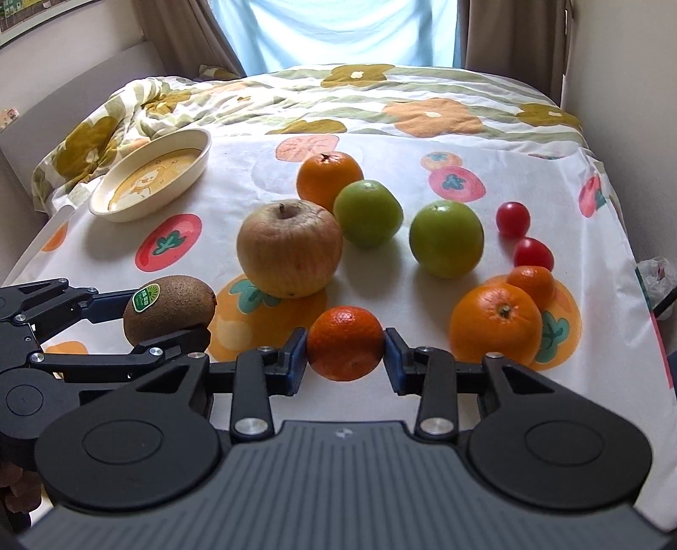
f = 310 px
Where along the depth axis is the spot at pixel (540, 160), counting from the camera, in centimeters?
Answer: About 31.3 centimeters
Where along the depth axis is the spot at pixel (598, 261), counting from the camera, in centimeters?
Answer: About 18.1 centimeters
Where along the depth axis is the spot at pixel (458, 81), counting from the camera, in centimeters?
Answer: About 92.8 centimeters
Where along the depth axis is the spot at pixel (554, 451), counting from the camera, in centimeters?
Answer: About 4.1 centimeters
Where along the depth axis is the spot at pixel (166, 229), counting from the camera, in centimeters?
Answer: About 30.3 centimeters
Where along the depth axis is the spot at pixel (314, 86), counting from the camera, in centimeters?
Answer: About 106.4 centimeters
